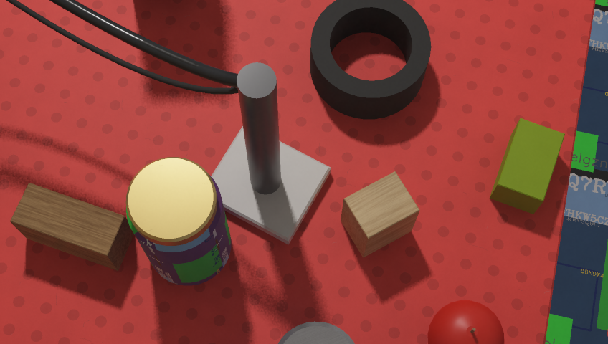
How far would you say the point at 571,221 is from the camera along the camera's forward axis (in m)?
1.771

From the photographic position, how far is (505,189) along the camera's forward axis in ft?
2.679

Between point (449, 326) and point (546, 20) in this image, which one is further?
point (546, 20)

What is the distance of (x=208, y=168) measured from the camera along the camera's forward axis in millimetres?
857

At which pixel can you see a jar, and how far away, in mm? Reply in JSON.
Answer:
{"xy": [179, 220], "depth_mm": 698}

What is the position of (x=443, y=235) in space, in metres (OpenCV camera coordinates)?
(0.126, 0.057, 0.836)

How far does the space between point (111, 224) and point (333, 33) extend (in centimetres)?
27.1

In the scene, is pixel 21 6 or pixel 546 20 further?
pixel 546 20

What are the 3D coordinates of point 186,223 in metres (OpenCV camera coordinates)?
(-0.088, 0.039, 0.697)

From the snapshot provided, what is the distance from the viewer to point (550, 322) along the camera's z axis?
67.02 inches

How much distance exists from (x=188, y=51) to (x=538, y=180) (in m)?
0.353

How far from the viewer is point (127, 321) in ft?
2.648

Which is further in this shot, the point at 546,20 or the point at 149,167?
the point at 546,20

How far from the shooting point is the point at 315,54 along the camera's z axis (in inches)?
33.30

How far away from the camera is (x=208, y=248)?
28.98 inches

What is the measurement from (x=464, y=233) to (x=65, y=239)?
1.151 ft

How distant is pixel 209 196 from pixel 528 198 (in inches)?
11.52

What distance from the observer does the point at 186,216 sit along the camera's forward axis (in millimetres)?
699
